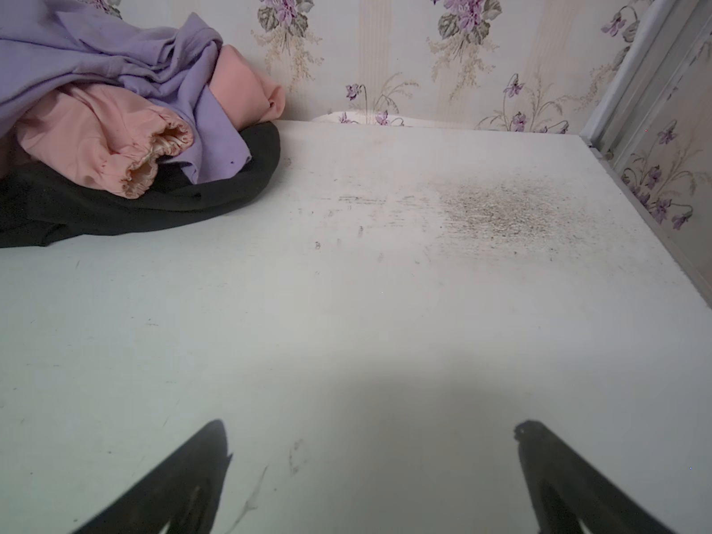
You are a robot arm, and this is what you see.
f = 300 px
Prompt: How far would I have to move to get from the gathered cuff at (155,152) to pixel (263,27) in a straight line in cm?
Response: 23.7

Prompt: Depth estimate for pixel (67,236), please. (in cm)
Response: 26.2

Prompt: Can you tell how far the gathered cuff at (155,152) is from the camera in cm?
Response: 24.6

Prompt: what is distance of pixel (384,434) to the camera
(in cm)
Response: 16.3

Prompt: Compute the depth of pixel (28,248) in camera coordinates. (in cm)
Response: 25.9

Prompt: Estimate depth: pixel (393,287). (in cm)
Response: 22.4

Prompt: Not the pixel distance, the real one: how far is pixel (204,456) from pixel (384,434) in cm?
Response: 10.4

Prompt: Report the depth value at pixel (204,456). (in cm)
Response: 8.4

